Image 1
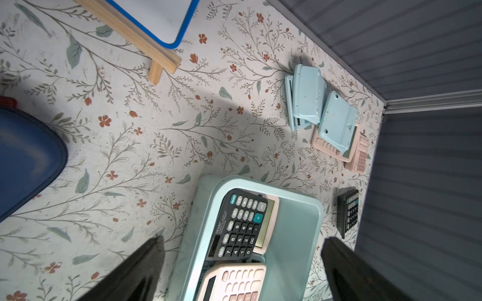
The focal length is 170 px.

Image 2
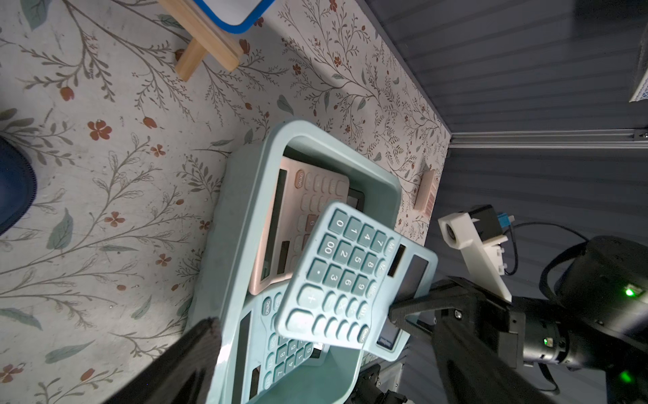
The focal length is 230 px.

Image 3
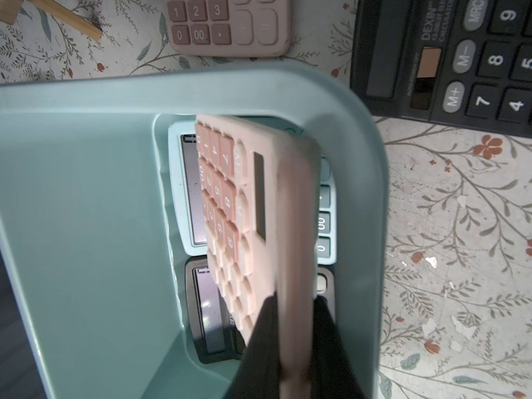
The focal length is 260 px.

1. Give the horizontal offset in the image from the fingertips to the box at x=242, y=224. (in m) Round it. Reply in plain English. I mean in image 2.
Close to 0.06 m to the left.
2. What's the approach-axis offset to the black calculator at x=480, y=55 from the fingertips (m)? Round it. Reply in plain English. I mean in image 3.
0.10 m forward.
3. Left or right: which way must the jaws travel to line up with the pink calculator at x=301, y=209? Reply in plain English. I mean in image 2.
The answer is left.
